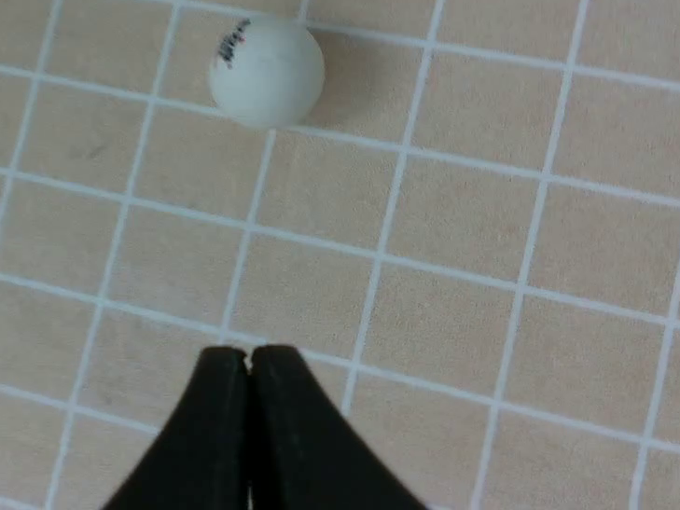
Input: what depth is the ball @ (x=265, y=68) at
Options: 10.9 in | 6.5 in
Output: 10.9 in
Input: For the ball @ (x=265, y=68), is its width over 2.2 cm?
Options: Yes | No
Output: Yes
